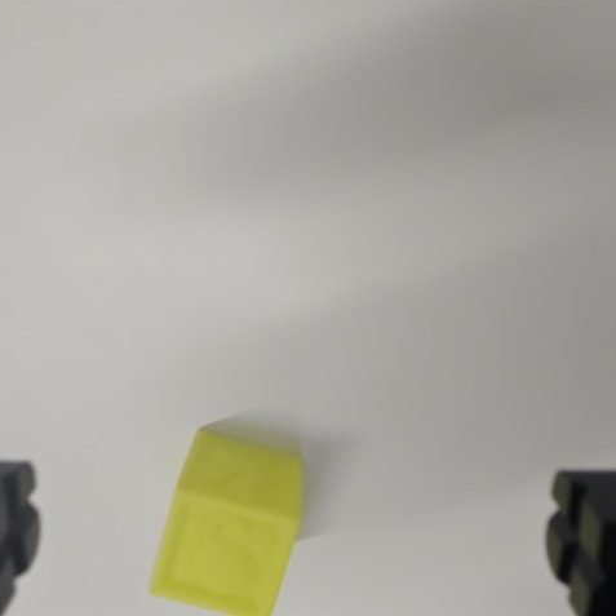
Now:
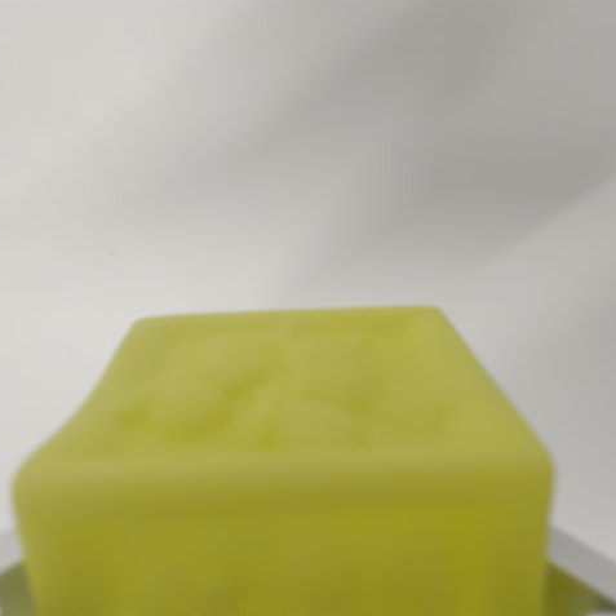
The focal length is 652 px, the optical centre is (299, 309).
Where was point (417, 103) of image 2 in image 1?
[350, 404]
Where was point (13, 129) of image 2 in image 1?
[56, 333]
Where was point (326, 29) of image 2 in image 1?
[301, 339]
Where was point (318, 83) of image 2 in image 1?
[285, 370]
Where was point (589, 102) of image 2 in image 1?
[466, 440]
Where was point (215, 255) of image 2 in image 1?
[175, 456]
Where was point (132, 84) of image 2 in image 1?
[154, 331]
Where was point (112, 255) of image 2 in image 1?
[100, 435]
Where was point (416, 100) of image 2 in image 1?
[350, 402]
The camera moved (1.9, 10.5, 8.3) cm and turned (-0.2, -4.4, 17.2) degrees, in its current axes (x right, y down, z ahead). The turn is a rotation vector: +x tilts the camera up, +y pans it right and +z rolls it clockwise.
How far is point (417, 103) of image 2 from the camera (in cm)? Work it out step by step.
Match in image 1: (350, 404)
Lens distortion: small
With the camera's turn undone = (350, 404) rotated by (0.2, 4.4, -17.2) degrees = (426, 376)
Parallax in y = 376 - 103 = 273 px
Pixels from centre = 376 - 309 = 67 px
Depth = (focal length * move down - pixels from centre * move ahead) / parallax = (652 * 10.5 - 67 * 8.3) / 273 = (6846 - 556.1) / 273 = 6289.9 / 273 = 23.0 cm
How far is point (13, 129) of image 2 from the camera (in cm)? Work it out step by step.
Match in image 1: (56, 333)
Lens distortion: small
With the camera's turn undone = (56, 333) rotated by (0.2, 4.4, -17.2) degrees = (128, 392)
Parallax in y = 392 - 129 = 263 px
Pixels from centre = 392 - 309 = 83 px
Depth = (focal length * move down - pixels from centre * move ahead) / parallax = (652 * 10.5 - 83 * 8.3) / 263 = (6846 - 688.9) / 263 = 6157.1 / 263 = 23.4 cm
